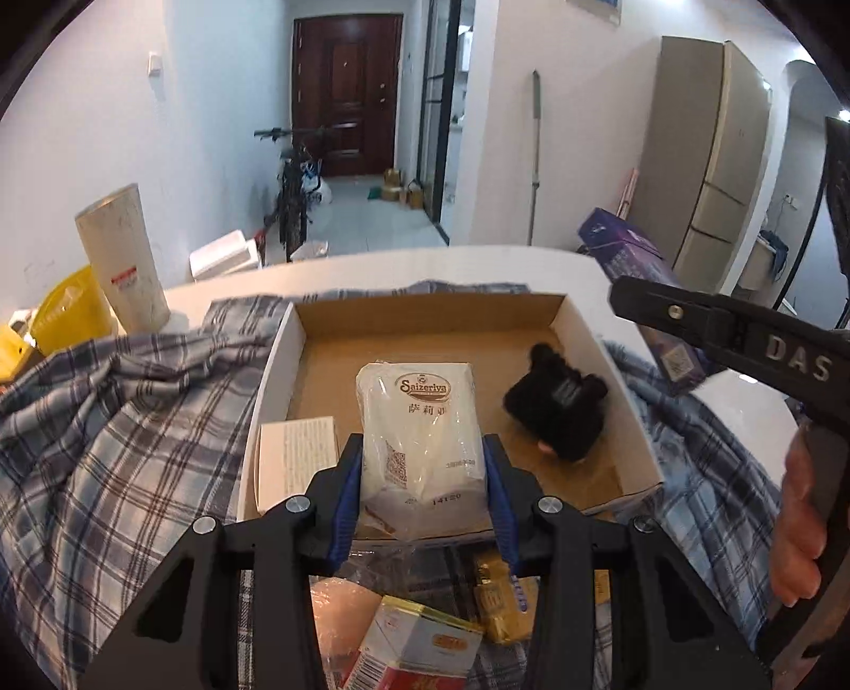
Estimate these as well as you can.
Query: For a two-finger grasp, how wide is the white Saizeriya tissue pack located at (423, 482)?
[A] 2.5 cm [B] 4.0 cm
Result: B
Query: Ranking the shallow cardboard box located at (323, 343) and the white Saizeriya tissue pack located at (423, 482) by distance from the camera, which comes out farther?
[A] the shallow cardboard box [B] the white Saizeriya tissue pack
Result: A
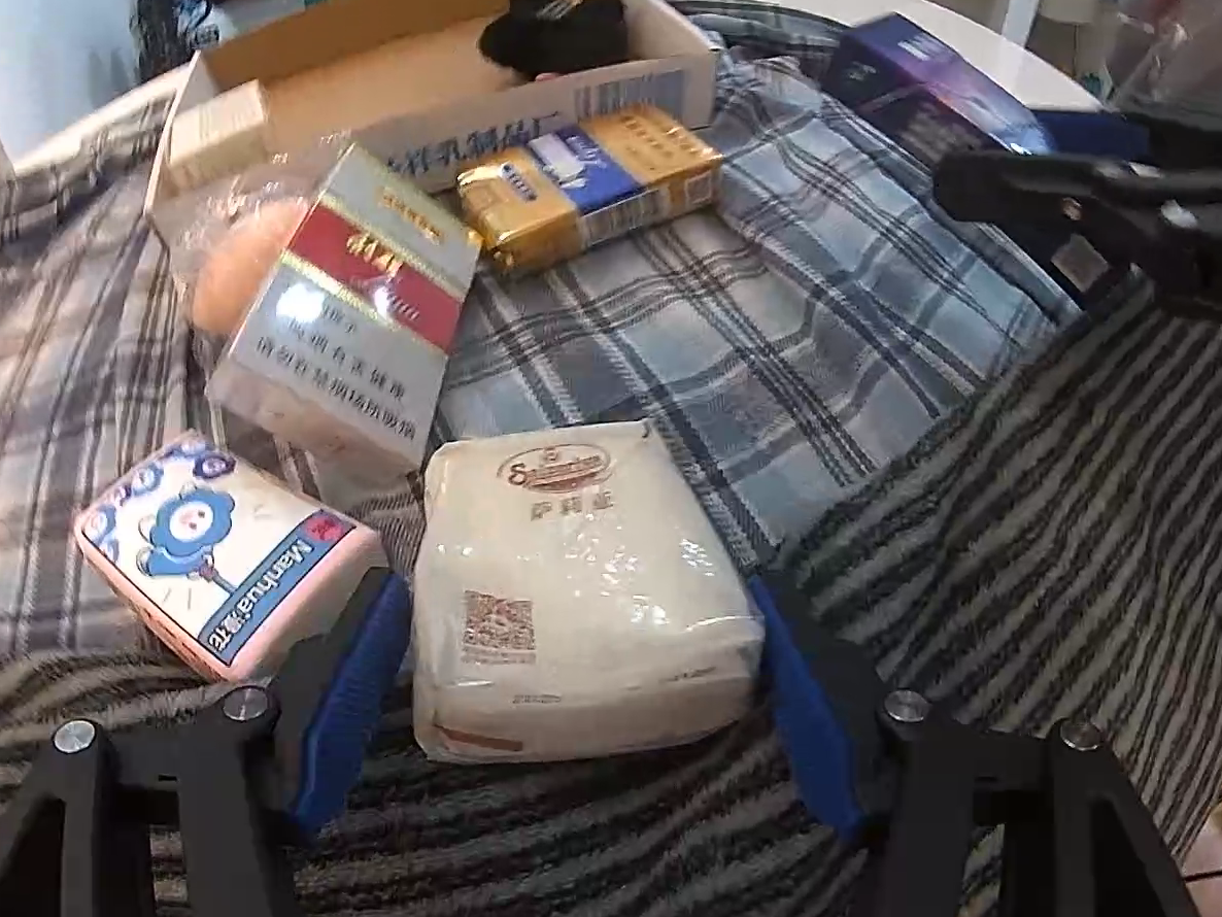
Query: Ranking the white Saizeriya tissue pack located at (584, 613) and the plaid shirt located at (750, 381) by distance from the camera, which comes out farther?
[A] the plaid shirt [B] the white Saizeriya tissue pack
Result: A
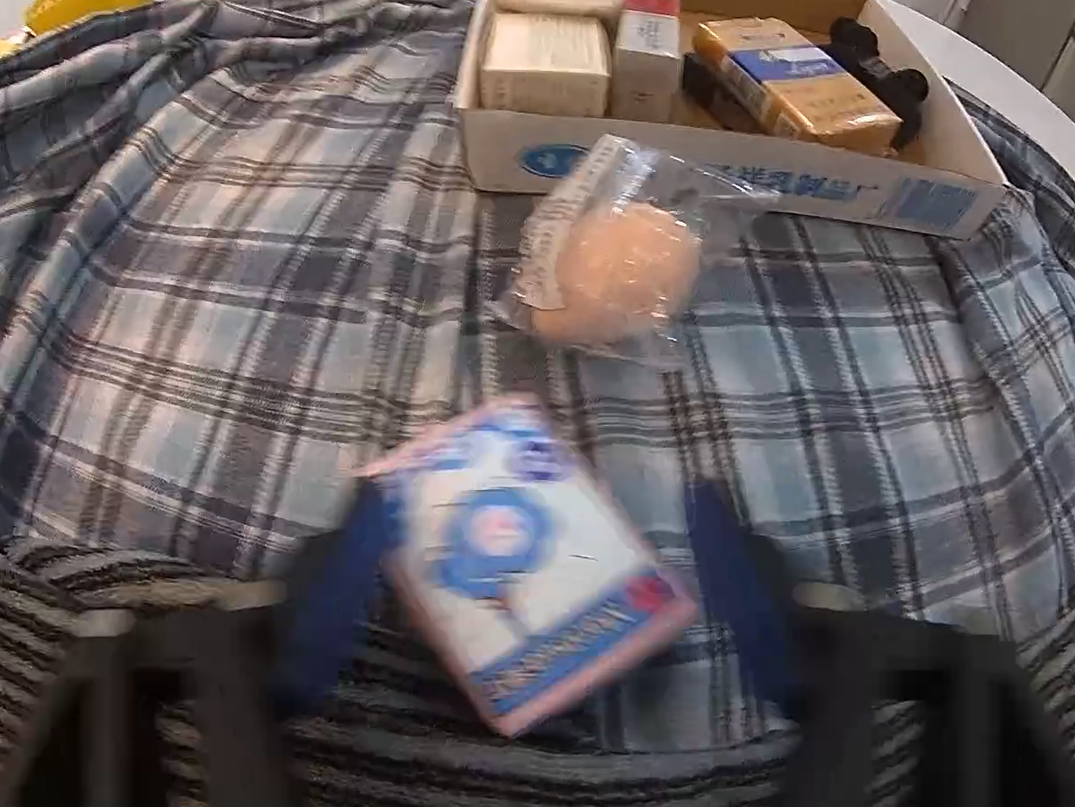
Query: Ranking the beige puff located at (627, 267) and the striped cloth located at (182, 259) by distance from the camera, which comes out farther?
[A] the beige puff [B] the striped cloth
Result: B
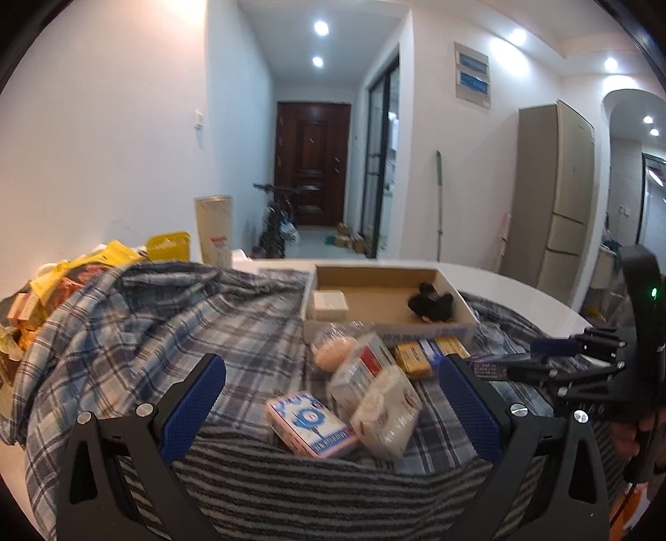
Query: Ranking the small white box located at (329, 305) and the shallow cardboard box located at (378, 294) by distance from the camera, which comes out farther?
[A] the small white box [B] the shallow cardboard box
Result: B
